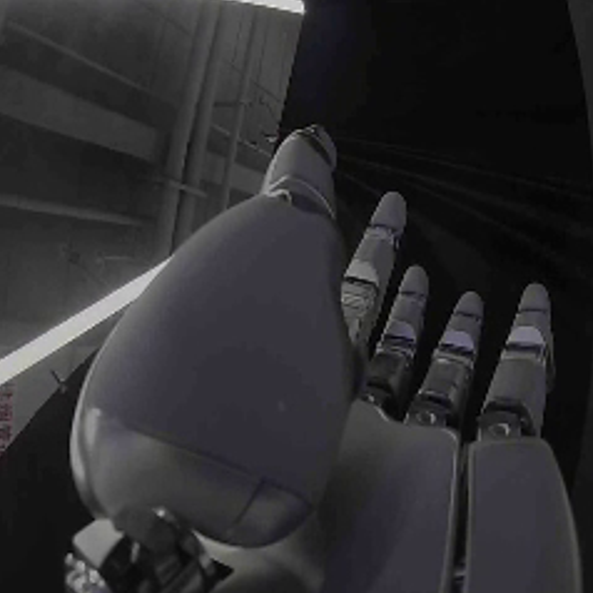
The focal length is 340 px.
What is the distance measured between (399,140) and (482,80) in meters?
0.388

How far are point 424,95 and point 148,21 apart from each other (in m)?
1.832

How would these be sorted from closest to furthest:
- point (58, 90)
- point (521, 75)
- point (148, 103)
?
point (521, 75)
point (58, 90)
point (148, 103)

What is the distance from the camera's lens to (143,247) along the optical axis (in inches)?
95.33

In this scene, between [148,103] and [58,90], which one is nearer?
[58,90]

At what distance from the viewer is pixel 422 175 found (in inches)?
42.75

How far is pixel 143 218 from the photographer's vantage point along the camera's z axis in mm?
2260

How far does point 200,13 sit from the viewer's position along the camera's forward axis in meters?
1.859

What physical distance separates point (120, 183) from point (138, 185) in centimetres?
13.6

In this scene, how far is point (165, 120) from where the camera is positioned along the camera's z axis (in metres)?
2.129

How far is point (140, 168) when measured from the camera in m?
2.145

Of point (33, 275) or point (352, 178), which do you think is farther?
point (33, 275)

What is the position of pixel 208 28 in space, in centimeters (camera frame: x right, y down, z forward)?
(-59.0, -139.3, 186.9)

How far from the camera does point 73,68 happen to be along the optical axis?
155.0 centimetres

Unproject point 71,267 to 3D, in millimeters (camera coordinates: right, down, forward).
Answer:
(-1599, -91, 2099)

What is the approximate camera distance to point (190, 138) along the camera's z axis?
2.069 m

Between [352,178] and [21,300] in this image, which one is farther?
[21,300]

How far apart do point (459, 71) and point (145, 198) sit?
2099mm

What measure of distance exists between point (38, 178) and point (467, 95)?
2308mm

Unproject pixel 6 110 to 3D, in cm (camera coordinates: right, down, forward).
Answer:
(-160.0, -71.3, 130.1)

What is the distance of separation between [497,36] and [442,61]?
238 mm

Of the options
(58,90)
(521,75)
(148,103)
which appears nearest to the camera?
(521,75)

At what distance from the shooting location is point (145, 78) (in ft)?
6.283
